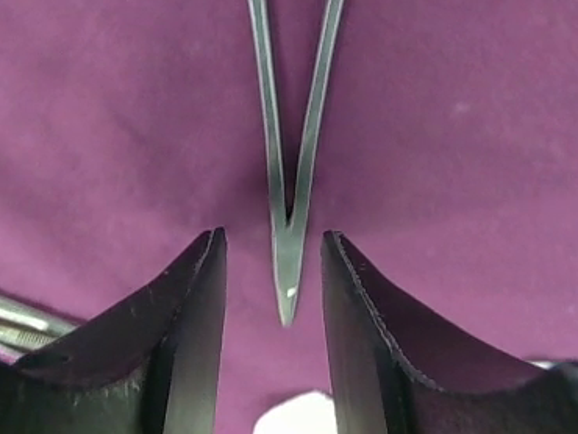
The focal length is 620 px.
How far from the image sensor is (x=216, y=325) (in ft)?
0.420

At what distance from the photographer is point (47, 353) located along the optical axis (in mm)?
77

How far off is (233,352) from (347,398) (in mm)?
96

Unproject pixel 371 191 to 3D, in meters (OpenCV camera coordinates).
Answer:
(0.019, -0.006, 0.144)

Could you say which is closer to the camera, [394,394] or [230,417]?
[394,394]

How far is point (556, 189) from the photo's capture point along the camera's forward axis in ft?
0.469

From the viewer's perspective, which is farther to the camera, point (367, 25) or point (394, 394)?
point (367, 25)

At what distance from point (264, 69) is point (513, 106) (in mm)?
52

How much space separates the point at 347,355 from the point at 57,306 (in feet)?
0.358

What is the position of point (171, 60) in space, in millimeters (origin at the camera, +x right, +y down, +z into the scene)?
(-23, -31, 119)

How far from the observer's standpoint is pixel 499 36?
4.52 inches

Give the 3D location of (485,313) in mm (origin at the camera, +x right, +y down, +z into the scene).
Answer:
(56, 27, 178)

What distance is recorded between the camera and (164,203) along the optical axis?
0.148m

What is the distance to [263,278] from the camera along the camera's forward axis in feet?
0.549

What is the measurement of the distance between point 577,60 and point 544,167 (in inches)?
1.10

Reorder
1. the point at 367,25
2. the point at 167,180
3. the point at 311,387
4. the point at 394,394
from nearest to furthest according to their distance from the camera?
1. the point at 394,394
2. the point at 367,25
3. the point at 167,180
4. the point at 311,387

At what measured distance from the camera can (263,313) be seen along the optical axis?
179mm

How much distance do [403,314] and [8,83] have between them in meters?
0.091

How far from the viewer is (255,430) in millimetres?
229

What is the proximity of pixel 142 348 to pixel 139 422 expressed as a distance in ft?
0.060

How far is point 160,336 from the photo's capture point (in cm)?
8.5

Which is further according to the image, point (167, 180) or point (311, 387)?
point (311, 387)

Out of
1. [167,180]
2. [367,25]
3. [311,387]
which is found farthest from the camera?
[311,387]
